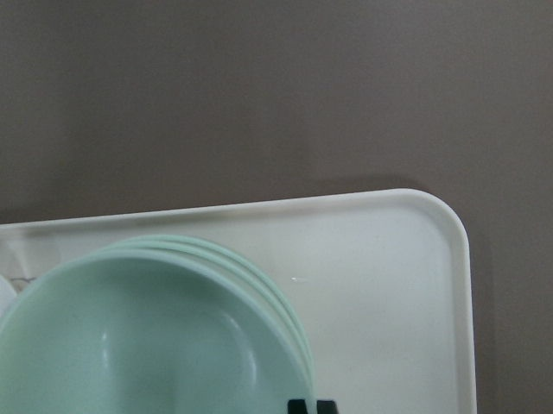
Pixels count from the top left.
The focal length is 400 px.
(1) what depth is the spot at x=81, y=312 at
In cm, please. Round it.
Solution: 20cm
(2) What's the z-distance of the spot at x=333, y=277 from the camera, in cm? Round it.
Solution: 23cm
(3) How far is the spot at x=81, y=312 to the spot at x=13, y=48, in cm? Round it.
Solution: 16cm
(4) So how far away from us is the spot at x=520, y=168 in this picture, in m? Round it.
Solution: 0.21m
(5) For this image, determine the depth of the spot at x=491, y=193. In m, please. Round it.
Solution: 0.22m
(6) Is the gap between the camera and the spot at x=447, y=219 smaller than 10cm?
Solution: no
